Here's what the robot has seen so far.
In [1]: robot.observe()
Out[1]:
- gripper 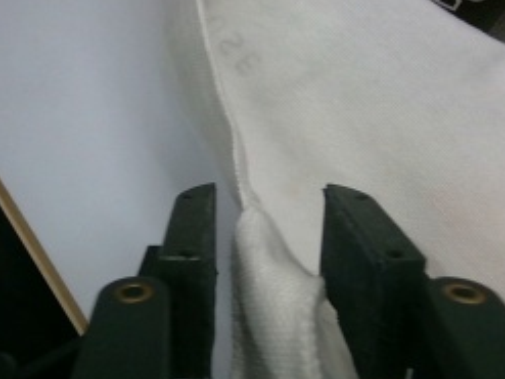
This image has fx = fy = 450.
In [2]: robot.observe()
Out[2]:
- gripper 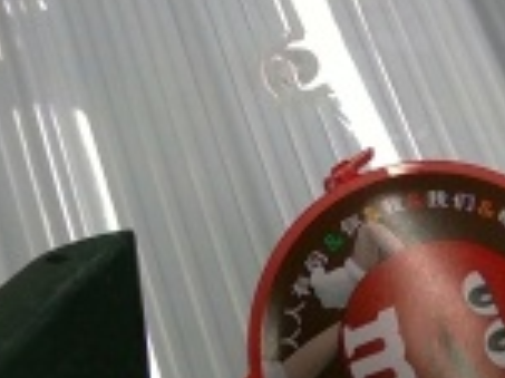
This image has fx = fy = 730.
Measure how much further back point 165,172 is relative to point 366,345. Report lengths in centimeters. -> 10
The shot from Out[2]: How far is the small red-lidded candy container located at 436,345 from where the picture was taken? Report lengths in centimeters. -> 12
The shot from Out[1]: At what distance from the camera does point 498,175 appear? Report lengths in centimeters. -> 14
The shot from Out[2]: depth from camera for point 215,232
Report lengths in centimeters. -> 21
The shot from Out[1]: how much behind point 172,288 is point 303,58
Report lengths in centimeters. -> 7
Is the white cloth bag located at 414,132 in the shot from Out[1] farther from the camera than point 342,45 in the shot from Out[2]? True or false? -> False
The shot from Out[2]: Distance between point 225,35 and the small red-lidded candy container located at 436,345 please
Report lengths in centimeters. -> 14
